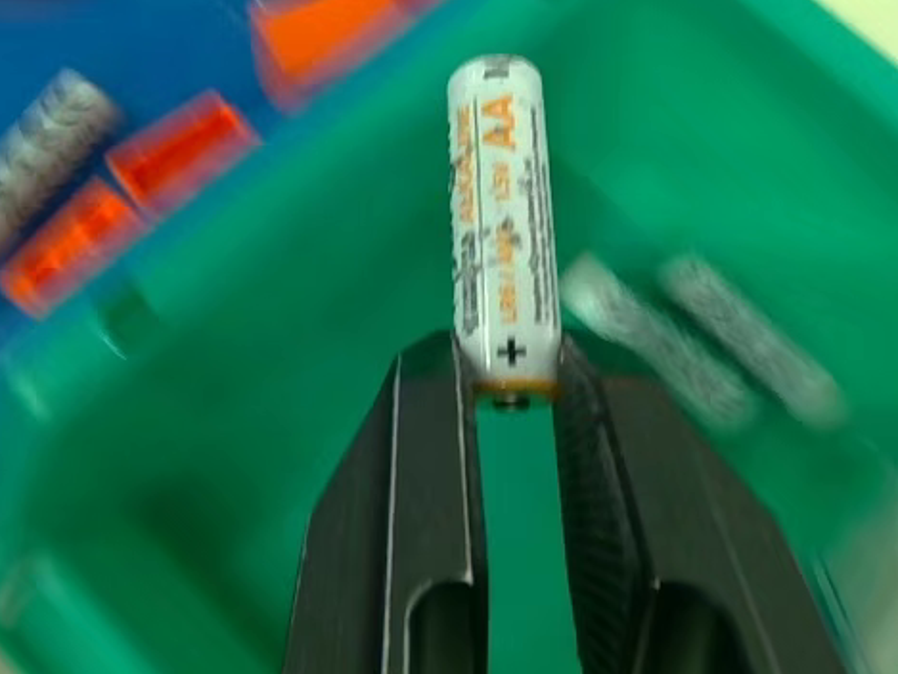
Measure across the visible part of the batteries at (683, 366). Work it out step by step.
Actual size ~ 5.1 cm
Endpoints: (568, 273), (751, 421)
Size in the image = sqrt((751 - 568)**2 + (421 - 273)**2) = 235 px
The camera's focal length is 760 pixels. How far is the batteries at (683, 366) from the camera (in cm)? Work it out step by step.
Depth = focal length * actual size / size in the image = 760 * 5.1 / 235 = 16.5 cm
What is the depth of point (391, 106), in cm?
11.8
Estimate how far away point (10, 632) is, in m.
0.12
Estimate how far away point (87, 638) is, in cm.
11.6
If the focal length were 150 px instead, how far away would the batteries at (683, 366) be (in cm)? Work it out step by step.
Depth = focal length * actual size / size in the image = 150 * 5.1 / 235 = 3.3 cm
